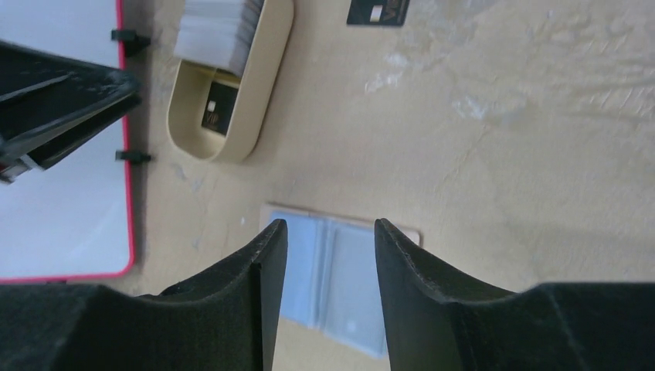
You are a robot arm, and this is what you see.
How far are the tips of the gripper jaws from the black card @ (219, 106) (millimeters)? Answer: 269
